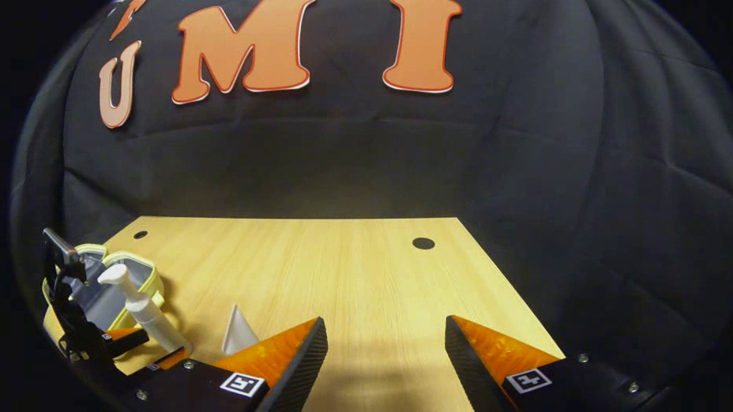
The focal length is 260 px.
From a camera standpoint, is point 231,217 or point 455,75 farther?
point 231,217

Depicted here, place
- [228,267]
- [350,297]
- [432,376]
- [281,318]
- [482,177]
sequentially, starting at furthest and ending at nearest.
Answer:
[482,177] → [228,267] → [350,297] → [281,318] → [432,376]

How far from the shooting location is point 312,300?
39.2 cm

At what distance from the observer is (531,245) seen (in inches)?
22.90

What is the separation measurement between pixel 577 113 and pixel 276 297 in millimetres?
780

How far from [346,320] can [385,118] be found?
462mm

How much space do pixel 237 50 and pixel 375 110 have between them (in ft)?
1.18

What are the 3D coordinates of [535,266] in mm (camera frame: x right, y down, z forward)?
(476, 192, 580)

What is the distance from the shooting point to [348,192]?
631 mm

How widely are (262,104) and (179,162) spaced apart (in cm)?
30.4

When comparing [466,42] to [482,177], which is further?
[482,177]

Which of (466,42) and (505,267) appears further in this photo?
(505,267)

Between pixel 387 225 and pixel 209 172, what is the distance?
495mm

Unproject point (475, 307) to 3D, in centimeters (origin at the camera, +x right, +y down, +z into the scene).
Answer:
(17.9, 19.1, 36.2)

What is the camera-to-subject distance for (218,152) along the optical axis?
538 mm

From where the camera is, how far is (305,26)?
1.297 feet

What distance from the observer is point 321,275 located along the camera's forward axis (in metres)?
0.46

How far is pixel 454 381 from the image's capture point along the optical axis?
9.11 inches

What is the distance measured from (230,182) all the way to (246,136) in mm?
150

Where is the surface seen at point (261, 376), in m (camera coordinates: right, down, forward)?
(-0.045, 0.080, 0.076)

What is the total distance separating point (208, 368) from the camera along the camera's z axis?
0.217 feet

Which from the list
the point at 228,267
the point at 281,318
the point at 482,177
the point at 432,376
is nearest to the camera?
the point at 432,376

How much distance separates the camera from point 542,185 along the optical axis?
52.8cm
